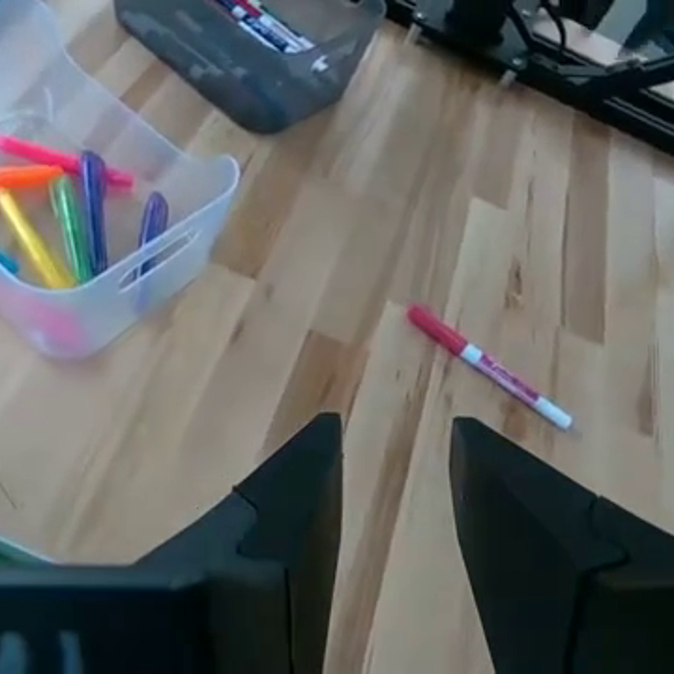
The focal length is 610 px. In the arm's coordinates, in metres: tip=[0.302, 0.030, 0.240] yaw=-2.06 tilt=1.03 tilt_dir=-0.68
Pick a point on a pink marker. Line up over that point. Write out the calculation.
Pink marker: at (429, 324)
Going straight down, the gripper lands at: (229, 667)
Gap right in the picture ≈ 0.110 m
Gap up in the picture ≈ 0.217 m
Picture right, in the arm's axes = (cos(yaw), sin(yaw)) = (cos(-2.06), sin(-2.06)) = (-0.470, -0.883)
Picture up, in the arm's axes = (-sin(yaw), cos(yaw)) = (0.883, -0.470)
Move = gap right × picture right + gap up × picture up = 0.110 × (-0.470, -0.883) + 0.217 × (0.883, -0.470) = (0.140, -0.199) m
Goal = tip + move = (0.302, 0.030) + (0.140, -0.199) = (0.442, -0.169) m
Length of the move = √(0.140² + (-0.199)²) = 0.243 m
Already lined up (within 0.02 m)? 0.243 ≥ 0.02, so no
